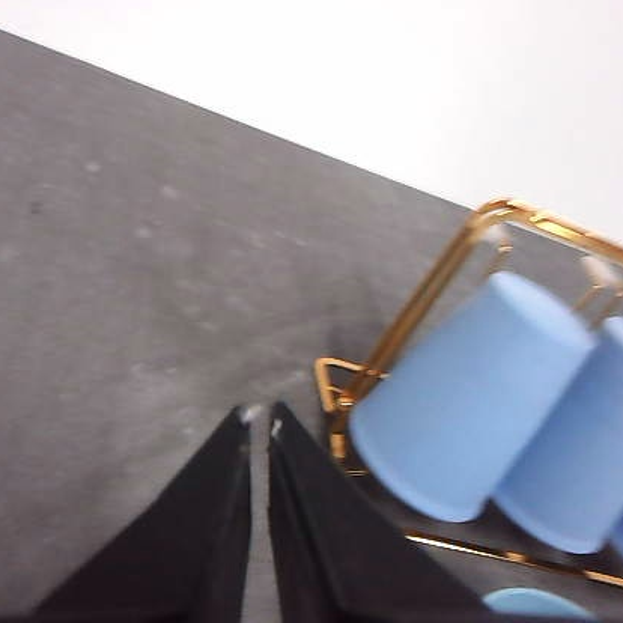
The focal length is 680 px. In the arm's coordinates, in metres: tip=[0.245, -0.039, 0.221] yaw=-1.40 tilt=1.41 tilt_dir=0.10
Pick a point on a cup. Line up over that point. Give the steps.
Cup: at (444, 426)
Going straight down, the gripper lands: below the picture
Error right in the picture ~ 0.144 m
Error up in the picture ~ 0.159 m
Picture right, in the arm's axes = (cos(yaw), sin(yaw)) = (cos(-1.40), sin(-1.40)) = (0.170, -0.985)
Picture up, in the arm's axes = (-sin(yaw), cos(yaw)) = (0.985, 0.170)
Move = error right * picture right + error up * picture up = 0.144 * (0.170, -0.985) + 0.159 * (0.985, 0.170) = (0.181, -0.115) m
New position = tip + move = (0.245, -0.039) + (0.181, -0.115) = (0.426, -0.154) m
Distance to move = sqrt(0.181**2 + (-0.115)**2) = 0.214 m
Lined up before the move (within 0.02 m)? 0.214 >= 0.02, so no
